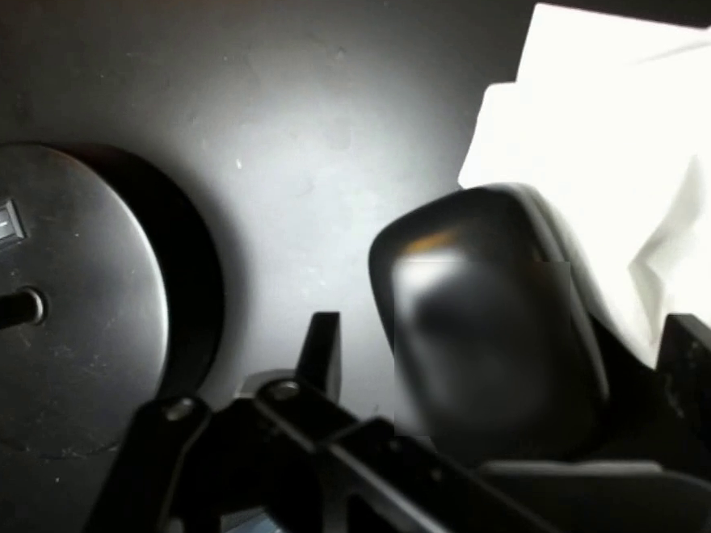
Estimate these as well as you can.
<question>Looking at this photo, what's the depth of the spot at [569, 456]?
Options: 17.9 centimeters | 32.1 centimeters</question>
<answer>17.9 centimeters</answer>
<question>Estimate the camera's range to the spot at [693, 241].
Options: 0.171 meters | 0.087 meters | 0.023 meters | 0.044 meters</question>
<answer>0.171 meters</answer>
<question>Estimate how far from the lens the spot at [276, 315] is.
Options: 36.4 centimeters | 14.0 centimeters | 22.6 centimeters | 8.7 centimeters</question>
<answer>22.6 centimeters</answer>
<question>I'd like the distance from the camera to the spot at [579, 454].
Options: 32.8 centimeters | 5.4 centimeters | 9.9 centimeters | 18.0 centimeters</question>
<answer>18.0 centimeters</answer>
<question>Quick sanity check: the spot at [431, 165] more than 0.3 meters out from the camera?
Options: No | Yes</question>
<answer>No</answer>
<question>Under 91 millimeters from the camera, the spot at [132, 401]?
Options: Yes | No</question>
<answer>No</answer>
